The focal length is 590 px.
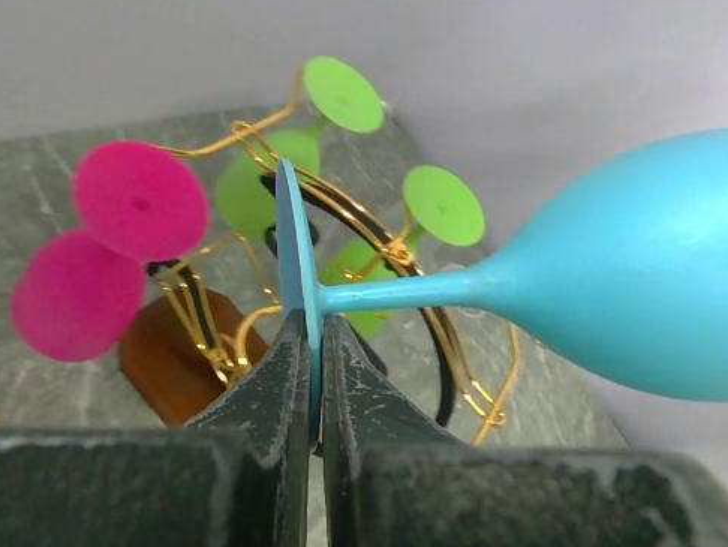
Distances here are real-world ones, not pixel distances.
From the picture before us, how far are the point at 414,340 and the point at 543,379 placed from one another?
0.228m

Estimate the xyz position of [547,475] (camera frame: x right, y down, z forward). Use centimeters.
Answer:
(1.1, 1.2, 3.5)

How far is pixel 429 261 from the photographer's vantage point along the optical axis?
0.859 meters

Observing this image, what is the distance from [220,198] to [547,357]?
57.6 centimetres

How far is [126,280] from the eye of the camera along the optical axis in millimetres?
374

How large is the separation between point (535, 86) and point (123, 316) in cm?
71.1

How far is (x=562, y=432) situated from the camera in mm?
832

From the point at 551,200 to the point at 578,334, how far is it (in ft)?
0.134

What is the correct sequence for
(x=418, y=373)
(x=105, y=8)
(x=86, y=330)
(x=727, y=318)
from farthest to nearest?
(x=418, y=373)
(x=105, y=8)
(x=86, y=330)
(x=727, y=318)

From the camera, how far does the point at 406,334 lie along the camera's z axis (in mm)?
758

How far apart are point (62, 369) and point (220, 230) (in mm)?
244

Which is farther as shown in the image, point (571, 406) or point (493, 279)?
point (571, 406)

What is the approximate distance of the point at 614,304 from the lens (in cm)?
15.3

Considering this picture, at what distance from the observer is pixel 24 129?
1.923 ft

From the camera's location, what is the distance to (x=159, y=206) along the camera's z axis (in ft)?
1.046

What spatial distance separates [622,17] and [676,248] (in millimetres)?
761

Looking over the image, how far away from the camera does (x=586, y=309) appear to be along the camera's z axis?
15.6 centimetres

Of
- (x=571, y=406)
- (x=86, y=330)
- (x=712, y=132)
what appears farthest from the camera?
(x=571, y=406)

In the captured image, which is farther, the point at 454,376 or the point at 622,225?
the point at 454,376

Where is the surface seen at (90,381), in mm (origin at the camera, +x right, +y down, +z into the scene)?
(-244, 97, 511)

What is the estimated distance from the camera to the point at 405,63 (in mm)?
961

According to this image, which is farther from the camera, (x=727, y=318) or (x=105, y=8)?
(x=105, y=8)

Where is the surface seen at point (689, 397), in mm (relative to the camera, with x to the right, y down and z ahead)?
(89, 34, 167)
